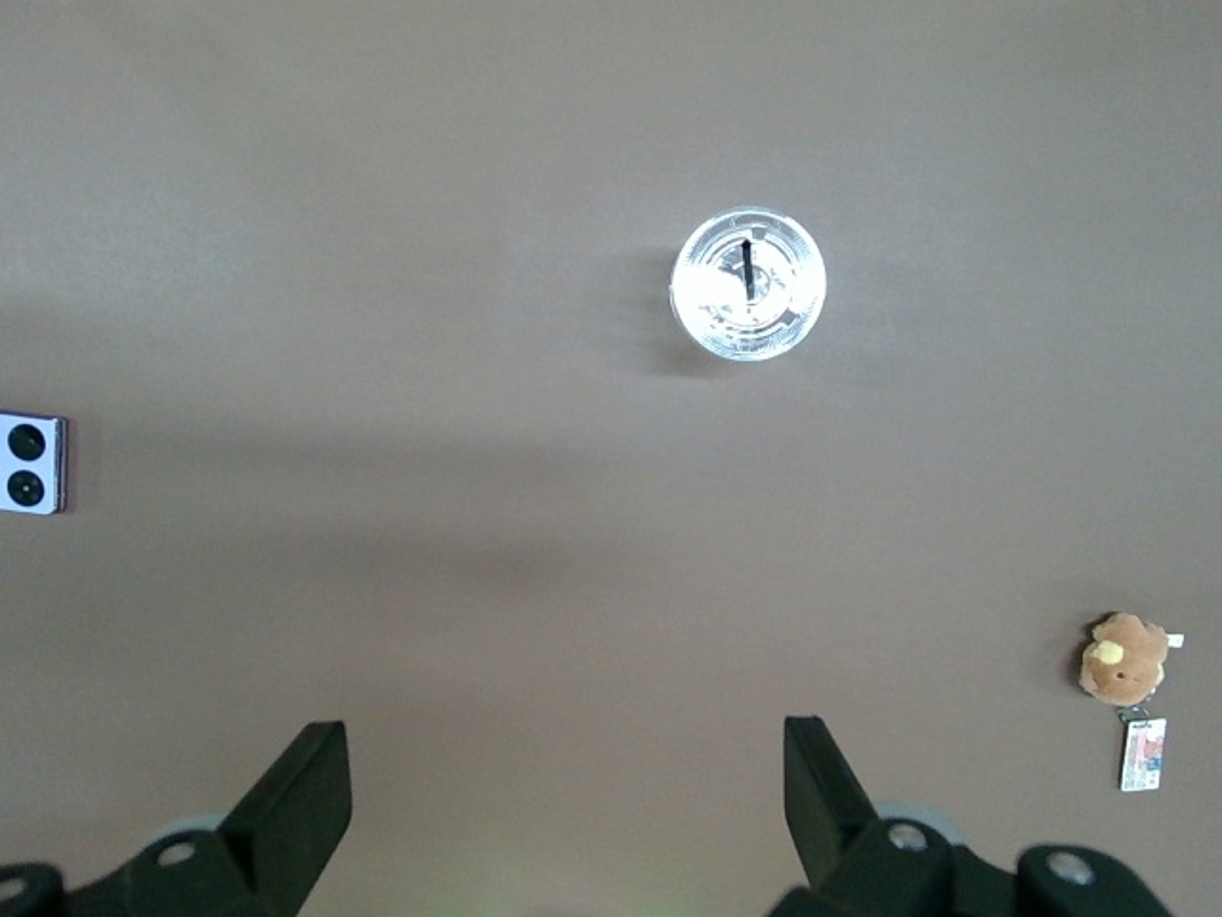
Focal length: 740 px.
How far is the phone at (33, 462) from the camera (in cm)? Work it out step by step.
Physical size ≈ 8.5 cm
Edge pixels: (33, 415), (33, 512)
Apparent size = 512 − 415 = 97 px
Distance from the camera = focal length × physical size ÷ apparent size = 740 × 8.5 ÷ 97 = 64.8 cm
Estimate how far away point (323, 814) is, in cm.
13.9
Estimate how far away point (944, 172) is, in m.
0.595
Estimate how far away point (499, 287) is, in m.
0.615
